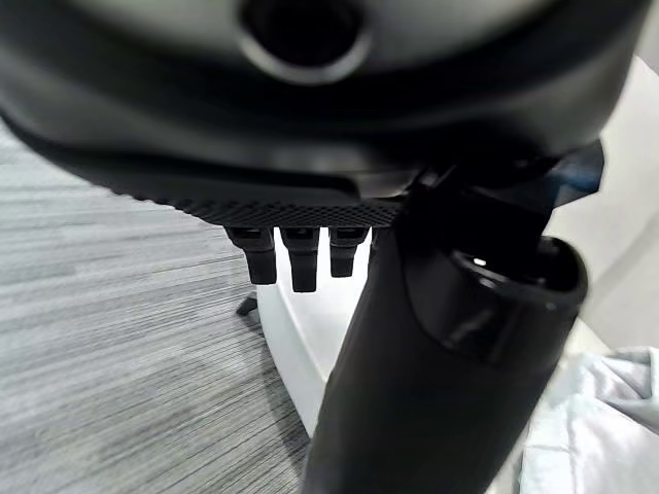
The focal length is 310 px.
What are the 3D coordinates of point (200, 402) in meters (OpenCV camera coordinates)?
(-0.232, 0.232, 0.503)

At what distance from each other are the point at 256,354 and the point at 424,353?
22.68 inches

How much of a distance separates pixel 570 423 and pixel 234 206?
1.117ft

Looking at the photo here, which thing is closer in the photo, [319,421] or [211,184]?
[211,184]

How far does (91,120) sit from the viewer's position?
48 millimetres

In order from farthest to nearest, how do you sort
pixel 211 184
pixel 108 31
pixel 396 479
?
1. pixel 396 479
2. pixel 211 184
3. pixel 108 31

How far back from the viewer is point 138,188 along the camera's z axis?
60 millimetres

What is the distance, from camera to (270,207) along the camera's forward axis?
0.074 metres

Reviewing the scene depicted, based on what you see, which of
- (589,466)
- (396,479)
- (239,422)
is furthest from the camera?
(239,422)

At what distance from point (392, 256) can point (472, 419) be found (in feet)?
0.126

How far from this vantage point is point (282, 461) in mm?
502

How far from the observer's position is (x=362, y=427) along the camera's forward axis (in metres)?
0.081

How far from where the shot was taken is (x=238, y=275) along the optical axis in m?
0.681

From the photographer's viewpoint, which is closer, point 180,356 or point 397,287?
point 397,287

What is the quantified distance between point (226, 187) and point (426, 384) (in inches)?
2.35

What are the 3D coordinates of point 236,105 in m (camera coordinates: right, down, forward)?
(-0.017, -0.024, 0.050)

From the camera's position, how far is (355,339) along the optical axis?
85 millimetres

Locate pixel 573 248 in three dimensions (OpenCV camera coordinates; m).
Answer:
(0.052, -0.002, 0.071)

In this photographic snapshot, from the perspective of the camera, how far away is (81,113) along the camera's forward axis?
0.154 feet

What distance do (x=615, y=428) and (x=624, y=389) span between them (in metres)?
0.043

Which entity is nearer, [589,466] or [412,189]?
[412,189]

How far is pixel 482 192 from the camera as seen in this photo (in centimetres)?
6.6

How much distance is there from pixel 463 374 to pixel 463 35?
6.1 cm
